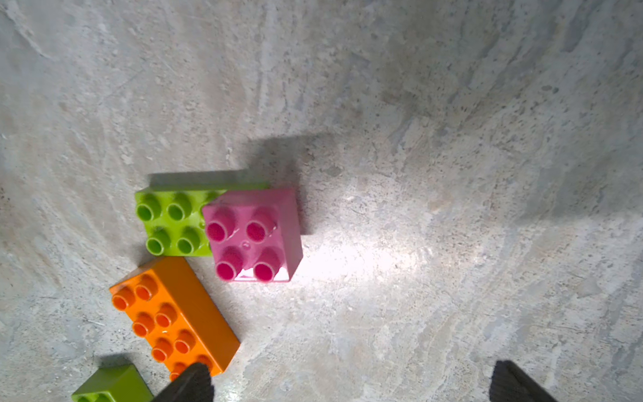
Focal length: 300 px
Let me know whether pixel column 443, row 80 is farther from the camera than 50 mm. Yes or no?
Yes.
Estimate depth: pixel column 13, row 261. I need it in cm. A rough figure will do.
~21 cm.
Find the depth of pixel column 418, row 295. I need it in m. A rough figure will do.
~0.15 m.
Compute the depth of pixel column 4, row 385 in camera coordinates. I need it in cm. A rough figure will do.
~25 cm.
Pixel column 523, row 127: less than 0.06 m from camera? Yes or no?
No.
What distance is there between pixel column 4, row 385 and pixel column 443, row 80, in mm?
~362 mm.
